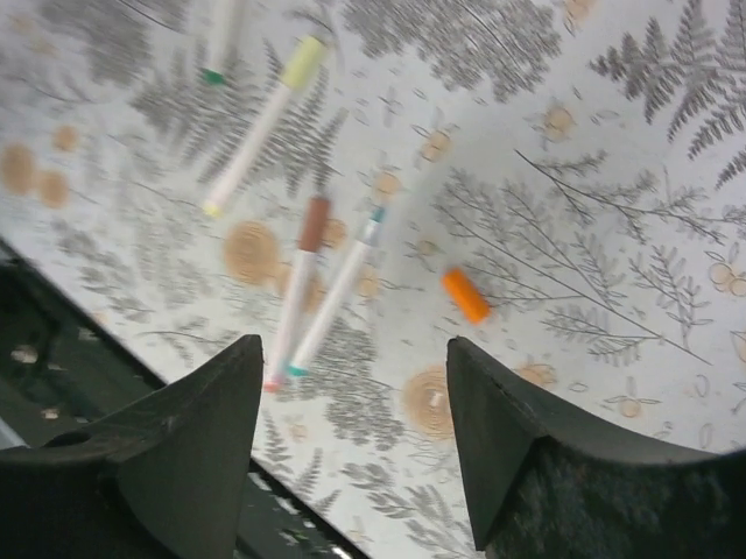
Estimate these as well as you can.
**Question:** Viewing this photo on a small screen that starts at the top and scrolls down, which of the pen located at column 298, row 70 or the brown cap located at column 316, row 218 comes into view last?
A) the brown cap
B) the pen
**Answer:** A

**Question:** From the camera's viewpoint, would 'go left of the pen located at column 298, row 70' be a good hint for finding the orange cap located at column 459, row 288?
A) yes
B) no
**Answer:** B

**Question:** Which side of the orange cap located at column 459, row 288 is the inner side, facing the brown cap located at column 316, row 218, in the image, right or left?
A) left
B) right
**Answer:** A

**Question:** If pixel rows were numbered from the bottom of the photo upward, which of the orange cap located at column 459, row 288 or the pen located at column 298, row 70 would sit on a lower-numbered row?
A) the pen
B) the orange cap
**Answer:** B

